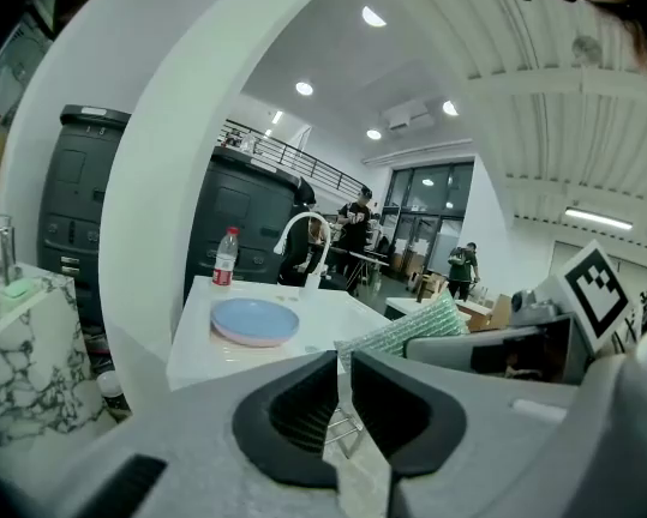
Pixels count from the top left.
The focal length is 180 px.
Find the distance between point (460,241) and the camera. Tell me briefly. Depth: 4.1 meters.
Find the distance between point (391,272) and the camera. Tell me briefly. Depth: 6.0 meters.
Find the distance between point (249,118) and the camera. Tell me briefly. Depth: 4.8 meters.
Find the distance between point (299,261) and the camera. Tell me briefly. Depth: 1.6 meters.
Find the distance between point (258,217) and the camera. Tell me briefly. Depth: 0.9 meters.
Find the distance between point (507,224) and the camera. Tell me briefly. Depth: 3.1 meters.
